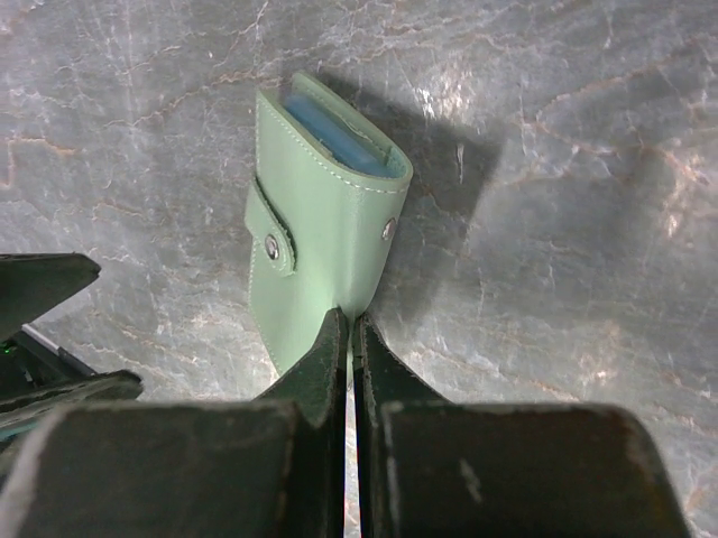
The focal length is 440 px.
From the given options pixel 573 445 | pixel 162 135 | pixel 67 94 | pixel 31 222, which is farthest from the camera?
pixel 31 222

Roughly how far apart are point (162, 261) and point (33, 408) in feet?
0.445

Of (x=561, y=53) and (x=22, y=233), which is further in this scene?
(x=22, y=233)

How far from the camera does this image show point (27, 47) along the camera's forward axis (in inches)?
9.70

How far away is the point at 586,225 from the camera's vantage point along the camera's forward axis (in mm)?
135

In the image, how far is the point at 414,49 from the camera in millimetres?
143

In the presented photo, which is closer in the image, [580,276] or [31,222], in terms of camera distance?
[580,276]

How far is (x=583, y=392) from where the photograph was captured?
6.08 inches

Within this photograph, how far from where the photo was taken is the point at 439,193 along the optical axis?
0.510 ft

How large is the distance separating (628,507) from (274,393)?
0.064 meters

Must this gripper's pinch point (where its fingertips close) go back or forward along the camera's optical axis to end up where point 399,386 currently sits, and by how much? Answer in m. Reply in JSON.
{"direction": "back", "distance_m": 0.064}

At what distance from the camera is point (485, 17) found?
0.129 meters

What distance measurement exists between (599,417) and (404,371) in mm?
62

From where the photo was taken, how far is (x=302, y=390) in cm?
8.4

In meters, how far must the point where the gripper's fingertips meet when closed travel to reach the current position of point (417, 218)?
0.047

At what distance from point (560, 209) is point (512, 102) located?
0.119ft

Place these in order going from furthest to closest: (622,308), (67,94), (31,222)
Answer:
(31,222) → (67,94) → (622,308)

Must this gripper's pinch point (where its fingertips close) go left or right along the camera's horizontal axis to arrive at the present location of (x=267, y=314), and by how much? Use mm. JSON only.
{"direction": "left", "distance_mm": 37}

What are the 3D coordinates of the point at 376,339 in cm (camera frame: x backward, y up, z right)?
(-11.7, -1.8, 0.5)

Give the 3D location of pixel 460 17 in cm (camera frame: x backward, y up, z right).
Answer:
(-13.3, 7.7, 3.1)

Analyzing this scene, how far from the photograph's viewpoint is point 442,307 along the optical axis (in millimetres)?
171

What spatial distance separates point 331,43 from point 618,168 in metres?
0.104

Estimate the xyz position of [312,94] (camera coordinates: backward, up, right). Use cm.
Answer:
(-15.1, 6.0, -1.5)

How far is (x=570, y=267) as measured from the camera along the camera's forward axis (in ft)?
0.467

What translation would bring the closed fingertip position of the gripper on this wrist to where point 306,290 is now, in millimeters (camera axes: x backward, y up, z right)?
(-5, 10, -16)

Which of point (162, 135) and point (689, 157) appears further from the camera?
point (162, 135)
